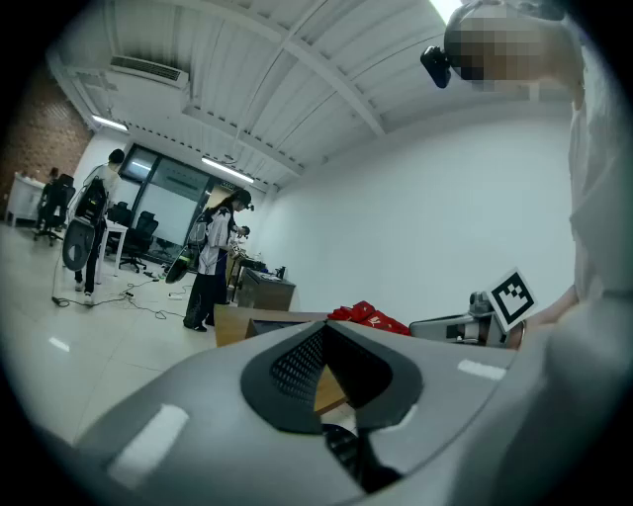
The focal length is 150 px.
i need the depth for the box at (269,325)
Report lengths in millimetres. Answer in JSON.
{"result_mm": 425}

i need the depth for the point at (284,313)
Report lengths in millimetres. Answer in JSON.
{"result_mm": 769}

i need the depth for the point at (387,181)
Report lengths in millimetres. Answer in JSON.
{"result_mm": 1304}

